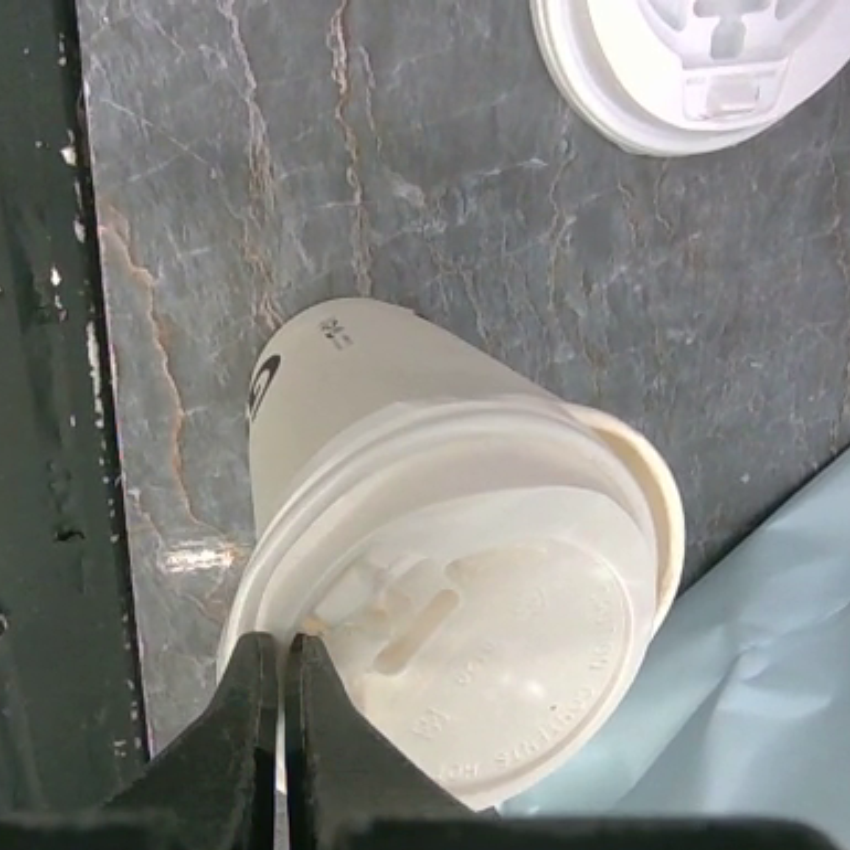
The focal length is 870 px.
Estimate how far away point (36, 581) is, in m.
0.281
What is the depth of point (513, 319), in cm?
26.1
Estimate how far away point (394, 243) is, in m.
0.244
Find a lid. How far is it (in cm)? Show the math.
Pixel: (665, 76)
Endpoints: (553, 77), (833, 77)
Span in pixels = 833 - 553 = 280 px
True span: about 6.8 cm
Distance = focal length * true span / span in pixels = 870 * 6.8 / 280 = 21.1 cm
